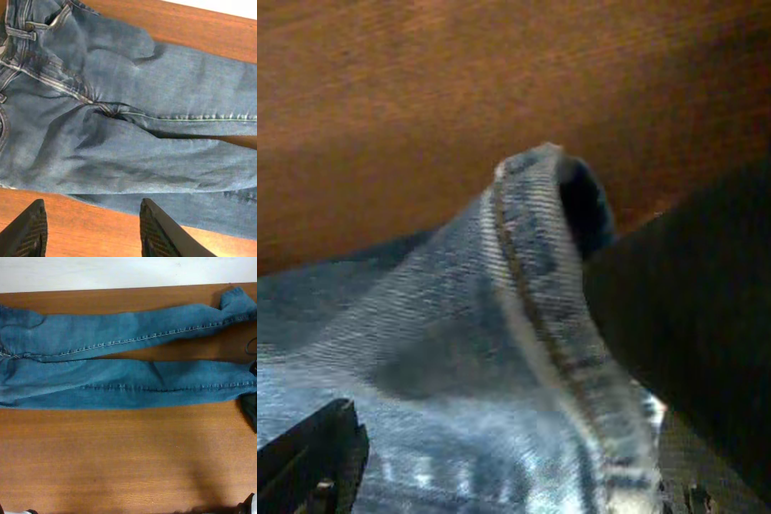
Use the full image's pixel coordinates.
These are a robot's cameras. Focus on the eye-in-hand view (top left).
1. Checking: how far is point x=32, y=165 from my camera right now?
That's 35.6 centimetres.
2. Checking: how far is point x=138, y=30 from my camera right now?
That's 46.4 centimetres.
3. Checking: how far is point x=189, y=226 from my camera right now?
That's 41.8 centimetres.
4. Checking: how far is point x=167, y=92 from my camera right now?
That's 45.5 centimetres.
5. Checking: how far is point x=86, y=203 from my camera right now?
That's 38.1 centimetres.
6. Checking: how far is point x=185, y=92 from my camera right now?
That's 46.4 centimetres.
